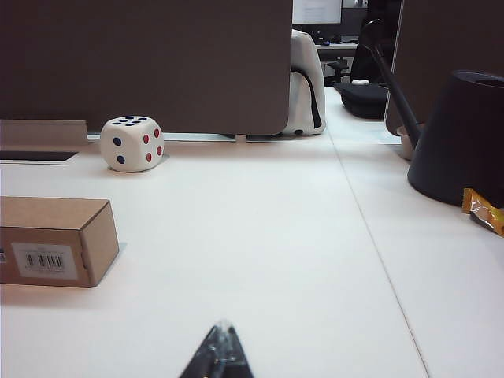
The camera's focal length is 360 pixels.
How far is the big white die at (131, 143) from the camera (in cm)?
65.6
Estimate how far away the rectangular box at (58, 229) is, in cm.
37.2
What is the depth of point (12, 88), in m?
0.74
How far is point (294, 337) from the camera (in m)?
0.30
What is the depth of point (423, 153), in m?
0.56
